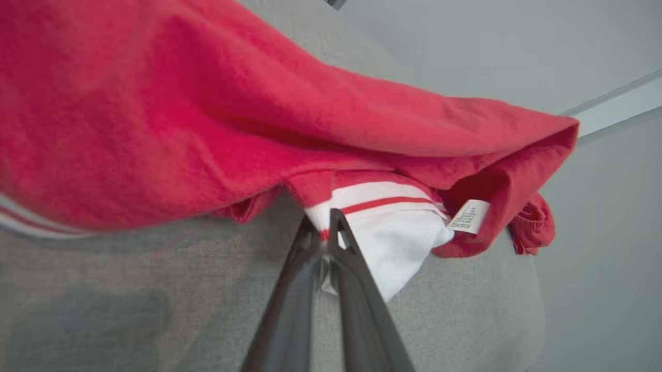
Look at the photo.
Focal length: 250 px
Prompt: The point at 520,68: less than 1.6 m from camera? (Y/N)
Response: Y

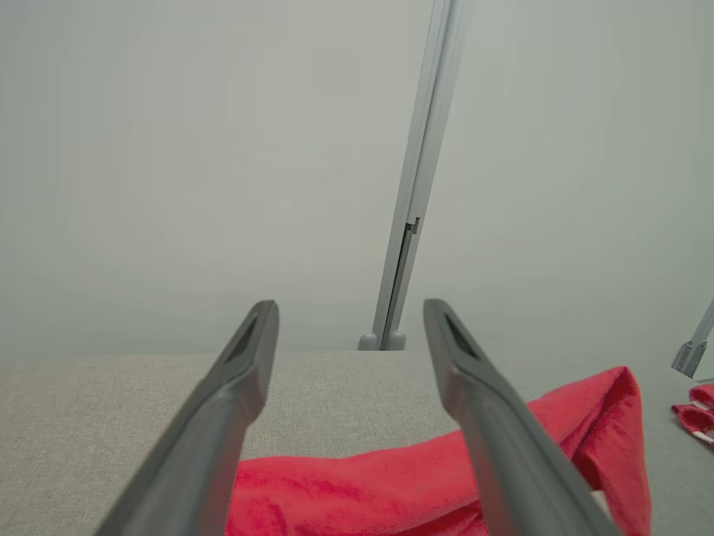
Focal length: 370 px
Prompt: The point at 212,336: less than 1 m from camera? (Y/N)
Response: Y

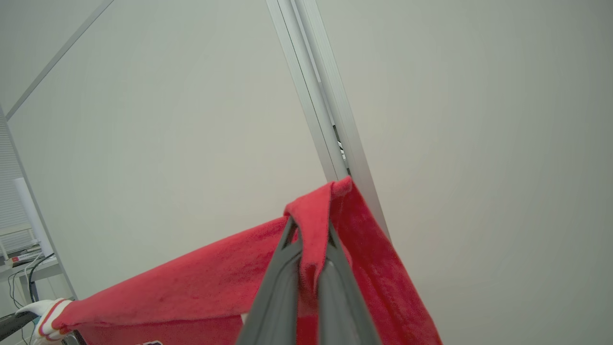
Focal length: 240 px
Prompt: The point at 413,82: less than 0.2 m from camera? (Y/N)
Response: N

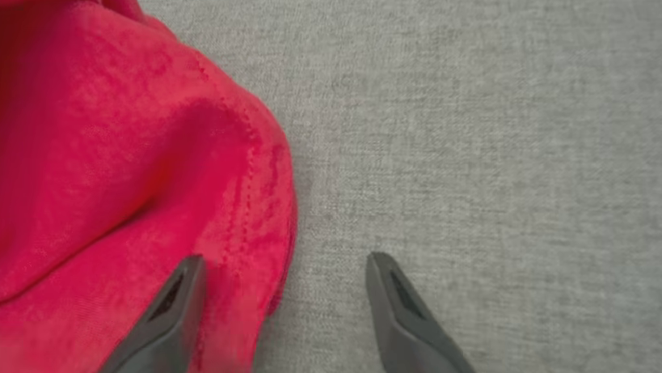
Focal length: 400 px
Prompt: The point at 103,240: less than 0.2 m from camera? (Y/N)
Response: Y

